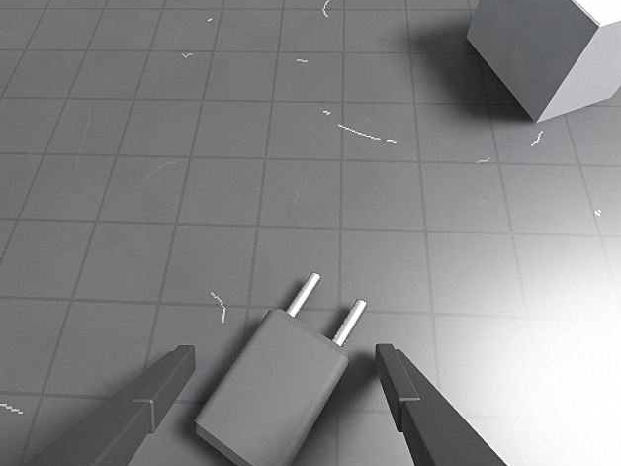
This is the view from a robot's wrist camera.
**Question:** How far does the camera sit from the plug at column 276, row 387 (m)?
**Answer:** 0.130m

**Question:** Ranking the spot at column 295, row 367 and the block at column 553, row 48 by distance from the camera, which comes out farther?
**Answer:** the block at column 553, row 48

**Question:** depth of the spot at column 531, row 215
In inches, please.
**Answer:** 6.7in

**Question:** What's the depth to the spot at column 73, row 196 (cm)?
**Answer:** 18.0cm

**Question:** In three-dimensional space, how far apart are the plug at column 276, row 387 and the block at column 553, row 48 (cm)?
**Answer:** 16.6cm

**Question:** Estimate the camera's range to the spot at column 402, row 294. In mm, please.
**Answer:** 156mm

